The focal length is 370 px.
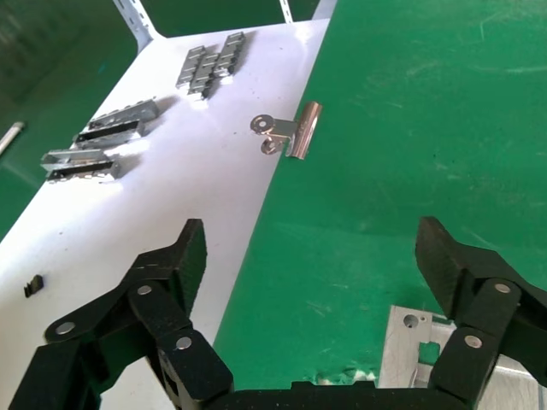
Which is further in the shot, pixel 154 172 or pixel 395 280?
pixel 154 172

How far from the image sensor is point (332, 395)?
0.239 ft

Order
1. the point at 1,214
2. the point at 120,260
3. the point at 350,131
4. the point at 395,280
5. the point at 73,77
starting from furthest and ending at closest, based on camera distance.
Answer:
the point at 73,77 > the point at 1,214 > the point at 120,260 > the point at 350,131 > the point at 395,280

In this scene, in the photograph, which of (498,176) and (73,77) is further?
(73,77)

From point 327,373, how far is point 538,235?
173 mm

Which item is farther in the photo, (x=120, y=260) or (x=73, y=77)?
(x=73, y=77)

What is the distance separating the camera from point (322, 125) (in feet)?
1.223

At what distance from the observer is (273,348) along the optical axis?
0.843ft

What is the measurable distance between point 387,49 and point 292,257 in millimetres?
272

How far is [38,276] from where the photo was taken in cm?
53.6

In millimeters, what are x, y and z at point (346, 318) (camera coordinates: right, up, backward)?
(51, -78, -254)

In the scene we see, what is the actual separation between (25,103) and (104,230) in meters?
2.784

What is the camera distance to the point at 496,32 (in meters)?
0.380

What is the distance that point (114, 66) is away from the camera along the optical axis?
2664 mm

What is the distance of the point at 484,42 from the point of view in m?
0.377

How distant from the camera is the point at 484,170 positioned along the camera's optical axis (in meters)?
0.291

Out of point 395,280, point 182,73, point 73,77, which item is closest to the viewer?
point 395,280

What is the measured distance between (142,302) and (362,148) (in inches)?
10.81

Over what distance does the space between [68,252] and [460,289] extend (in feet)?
1.855

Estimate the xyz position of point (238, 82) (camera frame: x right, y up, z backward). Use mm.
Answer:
(-64, 222, -678)

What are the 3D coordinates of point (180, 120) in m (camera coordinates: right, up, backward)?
(-0.163, 0.149, -0.663)

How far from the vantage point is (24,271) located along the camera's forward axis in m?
0.557

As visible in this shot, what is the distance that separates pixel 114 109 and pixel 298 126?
52.7cm
